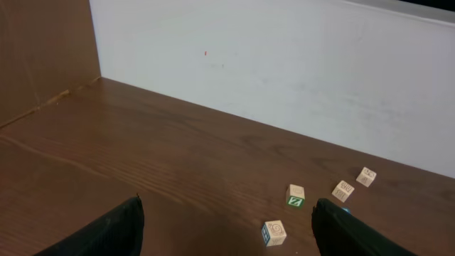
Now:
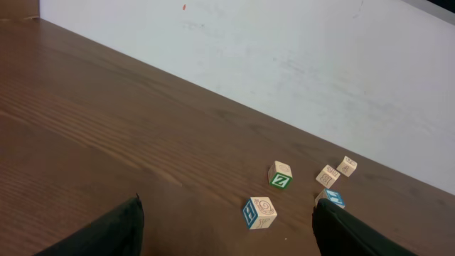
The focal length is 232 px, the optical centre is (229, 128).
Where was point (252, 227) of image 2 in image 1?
[268, 245]
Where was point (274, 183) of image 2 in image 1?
[290, 203]
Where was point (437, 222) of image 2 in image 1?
out of view
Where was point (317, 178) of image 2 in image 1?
[333, 193]
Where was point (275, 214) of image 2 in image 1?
[285, 235]
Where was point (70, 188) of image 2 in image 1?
hidden
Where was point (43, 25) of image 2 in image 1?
[105, 83]
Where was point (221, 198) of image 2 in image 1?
[244, 221]
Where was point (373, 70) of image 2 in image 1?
[386, 84]
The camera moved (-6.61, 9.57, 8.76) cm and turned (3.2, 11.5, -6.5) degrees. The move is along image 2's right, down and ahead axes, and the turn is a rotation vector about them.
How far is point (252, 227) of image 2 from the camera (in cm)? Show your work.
Same point in image 1: (268, 245)
Lens distortion: small
Corrected for the turn = (268, 245) rotated by (-3.2, -11.5, 6.5) degrees = (207, 262)
Shift in x = 207 - 252 = -45 px
Pixels from centre = 207 - 229 = -22 px
Depth = (focal length * move right - pixels from centre * move ahead) / shift = (232 * (-6.61) - (-22) * 8.76) / (-45) = (-1533.52 - (-192.72)) / (-45) = -1340.8 / (-45) = 29.8 cm
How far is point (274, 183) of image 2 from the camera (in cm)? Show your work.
Same point in image 1: (290, 203)
Lens distortion: small
Corrected for the turn = (290, 203) rotated by (-3.2, -11.5, 6.5) degrees = (233, 219)
Shift in x = 233 - 274 = -41 px
Pixels from centre = 233 - 229 = 4 px
Depth = (focal length * move right - pixels from centre * move ahead) / shift = (232 * (-6.61) - 4 * 8.76) / (-41) = (-1533.52 - 35.04) / (-41) = -1568.56 / (-41) = 38.3 cm
